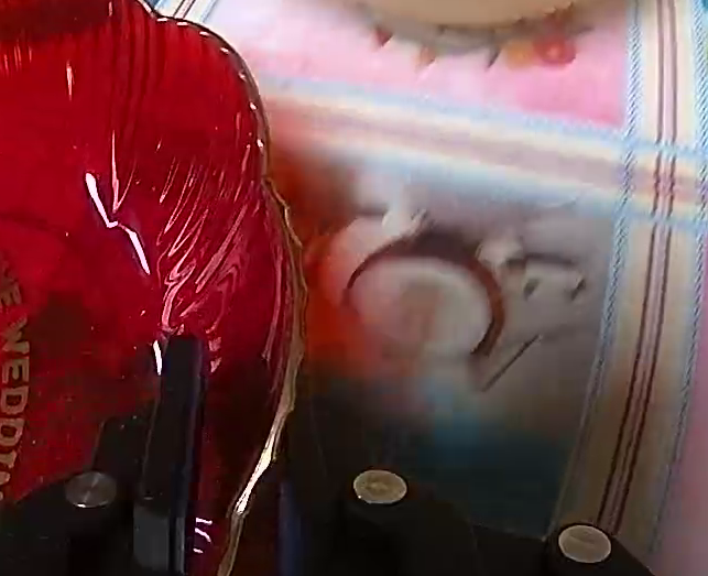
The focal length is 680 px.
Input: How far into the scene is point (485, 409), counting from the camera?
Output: 5 in.
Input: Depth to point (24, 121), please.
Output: 6 in.
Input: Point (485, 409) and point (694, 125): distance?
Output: 3 in.
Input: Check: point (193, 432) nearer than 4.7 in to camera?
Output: Yes.
